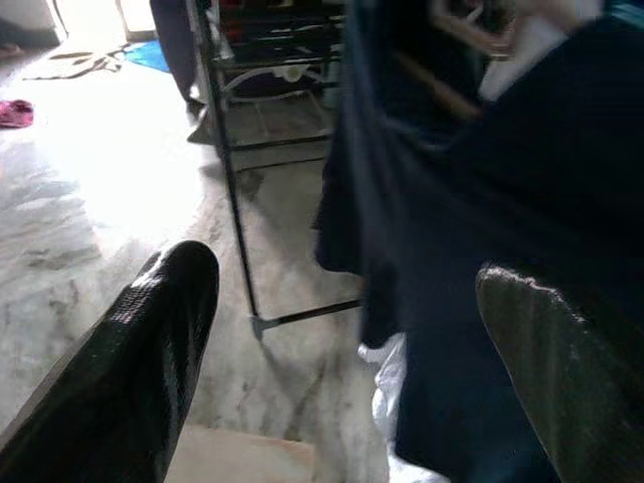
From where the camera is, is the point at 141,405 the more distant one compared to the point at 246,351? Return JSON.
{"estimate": false}
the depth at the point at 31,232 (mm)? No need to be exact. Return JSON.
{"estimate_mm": 1081}
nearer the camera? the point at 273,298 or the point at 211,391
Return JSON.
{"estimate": "point at 211,391"}
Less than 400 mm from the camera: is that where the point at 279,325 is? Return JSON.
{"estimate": false}
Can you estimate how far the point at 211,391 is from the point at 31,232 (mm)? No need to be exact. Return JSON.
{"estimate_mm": 711}
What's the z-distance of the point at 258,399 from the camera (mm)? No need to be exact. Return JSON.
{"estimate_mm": 773}
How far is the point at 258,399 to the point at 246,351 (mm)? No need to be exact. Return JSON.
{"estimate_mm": 107}
